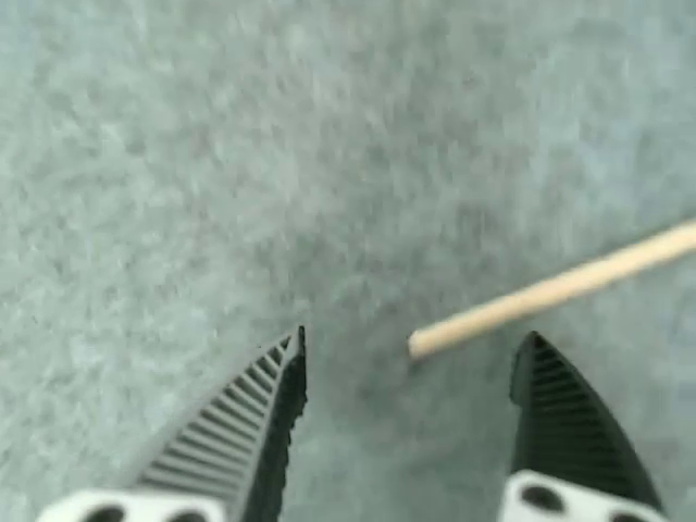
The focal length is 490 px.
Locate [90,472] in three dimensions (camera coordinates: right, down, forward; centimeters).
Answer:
(-7.2, 6.0, 14.0)

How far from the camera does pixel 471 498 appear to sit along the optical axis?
0.13 m

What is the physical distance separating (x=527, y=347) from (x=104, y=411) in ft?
0.38

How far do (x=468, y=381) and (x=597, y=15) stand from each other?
10.7 centimetres

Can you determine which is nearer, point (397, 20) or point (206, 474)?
point (206, 474)

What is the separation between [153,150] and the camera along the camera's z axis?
15.0cm

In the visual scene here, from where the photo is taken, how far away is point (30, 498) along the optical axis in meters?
0.14

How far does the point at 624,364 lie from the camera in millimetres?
126

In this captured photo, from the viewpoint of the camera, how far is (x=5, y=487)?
0.14 m

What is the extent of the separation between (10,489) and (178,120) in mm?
119

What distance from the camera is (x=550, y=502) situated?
0.07m

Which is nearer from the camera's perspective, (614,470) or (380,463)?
(614,470)

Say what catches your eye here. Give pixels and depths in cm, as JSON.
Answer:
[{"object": "pale wooden chopstick", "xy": [555, 287], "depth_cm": 13.1}]

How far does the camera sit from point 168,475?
8.2 centimetres

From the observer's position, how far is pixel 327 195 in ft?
0.46

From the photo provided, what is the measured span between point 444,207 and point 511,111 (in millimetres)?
33

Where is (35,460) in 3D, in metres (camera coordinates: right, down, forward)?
(-0.090, 0.057, 0.142)

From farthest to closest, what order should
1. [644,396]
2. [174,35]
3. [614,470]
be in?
[174,35] > [644,396] > [614,470]
